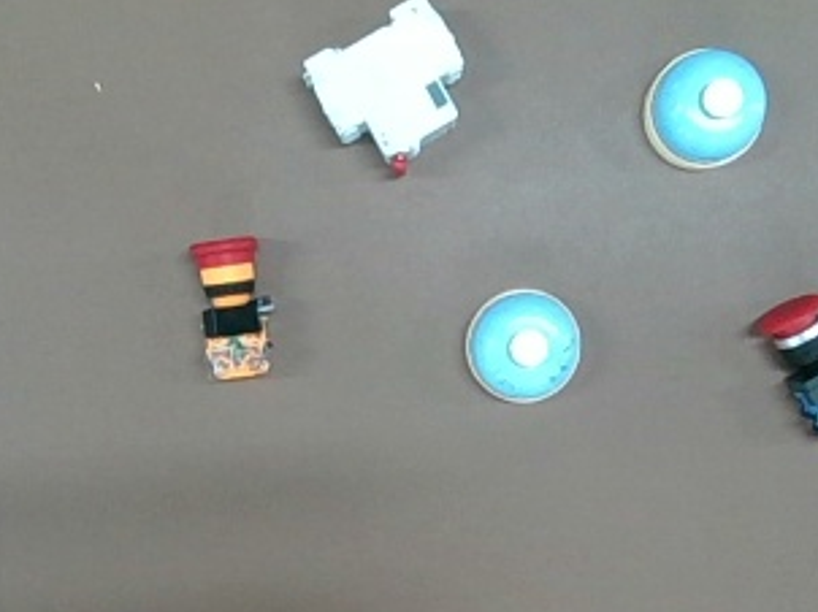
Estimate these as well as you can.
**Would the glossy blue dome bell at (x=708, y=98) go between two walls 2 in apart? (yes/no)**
no

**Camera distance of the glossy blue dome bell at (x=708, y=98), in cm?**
54.6 cm.

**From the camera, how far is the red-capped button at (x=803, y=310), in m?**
It's about 0.566 m away.

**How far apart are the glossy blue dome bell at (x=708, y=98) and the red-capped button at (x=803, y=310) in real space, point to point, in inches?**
About 4.9 in.

